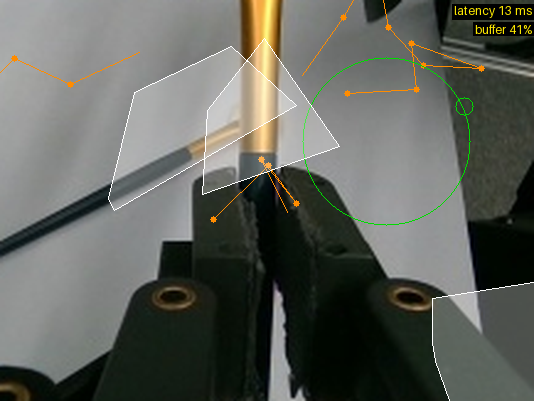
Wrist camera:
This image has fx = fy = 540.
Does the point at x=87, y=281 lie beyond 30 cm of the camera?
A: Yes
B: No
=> B
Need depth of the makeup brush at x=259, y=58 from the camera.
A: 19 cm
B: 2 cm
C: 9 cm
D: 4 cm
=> C
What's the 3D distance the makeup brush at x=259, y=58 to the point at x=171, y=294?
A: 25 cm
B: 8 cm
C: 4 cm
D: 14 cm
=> C
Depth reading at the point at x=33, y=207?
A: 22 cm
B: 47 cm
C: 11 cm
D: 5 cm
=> A
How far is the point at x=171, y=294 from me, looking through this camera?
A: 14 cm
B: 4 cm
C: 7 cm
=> C
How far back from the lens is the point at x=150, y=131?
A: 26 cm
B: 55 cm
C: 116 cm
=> A
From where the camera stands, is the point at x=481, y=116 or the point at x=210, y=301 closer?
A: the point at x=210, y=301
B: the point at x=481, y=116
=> A
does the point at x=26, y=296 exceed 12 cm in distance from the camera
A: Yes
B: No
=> A
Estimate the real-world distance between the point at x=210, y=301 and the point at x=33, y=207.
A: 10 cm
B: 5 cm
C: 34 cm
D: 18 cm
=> D
